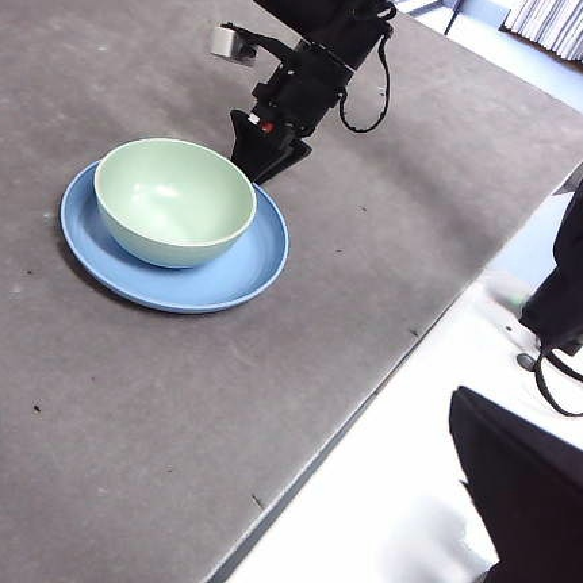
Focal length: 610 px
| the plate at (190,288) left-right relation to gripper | left |
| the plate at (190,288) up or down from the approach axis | down |
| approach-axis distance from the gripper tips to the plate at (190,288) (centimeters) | 36.3 |
